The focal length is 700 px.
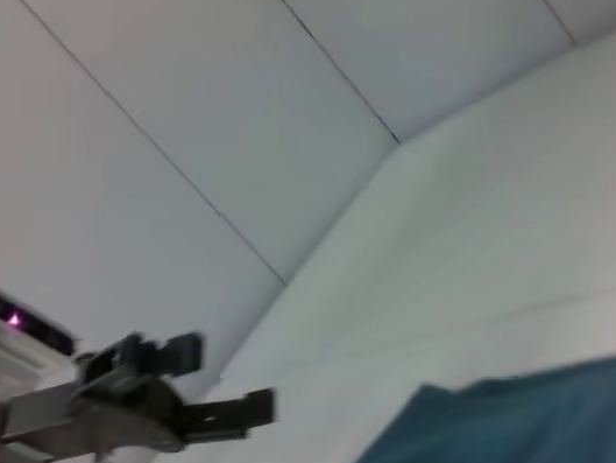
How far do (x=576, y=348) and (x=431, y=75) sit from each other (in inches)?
31.83

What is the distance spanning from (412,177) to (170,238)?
389 mm

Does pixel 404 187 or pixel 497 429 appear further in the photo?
pixel 404 187

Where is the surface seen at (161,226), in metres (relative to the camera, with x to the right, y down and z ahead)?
(-0.224, -0.007, 1.074)

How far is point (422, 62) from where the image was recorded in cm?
120.7

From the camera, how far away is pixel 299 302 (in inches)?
40.30

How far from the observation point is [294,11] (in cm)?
128.3

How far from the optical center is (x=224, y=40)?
1.20m

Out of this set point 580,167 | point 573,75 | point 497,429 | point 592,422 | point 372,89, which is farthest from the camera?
point 372,89

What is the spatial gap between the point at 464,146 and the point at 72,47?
600 millimetres

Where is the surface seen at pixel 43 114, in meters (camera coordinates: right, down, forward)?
(-0.377, -0.166, 1.015)

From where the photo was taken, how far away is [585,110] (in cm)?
82.8

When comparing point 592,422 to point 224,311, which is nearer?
point 592,422

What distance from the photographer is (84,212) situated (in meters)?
1.01

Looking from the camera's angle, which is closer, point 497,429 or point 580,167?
point 497,429

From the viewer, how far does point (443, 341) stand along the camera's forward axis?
0.63 meters

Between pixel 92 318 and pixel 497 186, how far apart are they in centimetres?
57.2

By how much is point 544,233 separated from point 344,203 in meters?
0.64

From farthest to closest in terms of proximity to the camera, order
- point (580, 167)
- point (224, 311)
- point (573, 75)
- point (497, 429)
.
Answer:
point (224, 311) > point (573, 75) > point (580, 167) > point (497, 429)

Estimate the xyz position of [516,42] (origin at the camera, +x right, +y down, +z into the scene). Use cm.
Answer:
(31.6, -28.6, 108.8)

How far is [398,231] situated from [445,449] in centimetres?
48.8

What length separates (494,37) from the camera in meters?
1.10

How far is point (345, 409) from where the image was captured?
2.155 ft
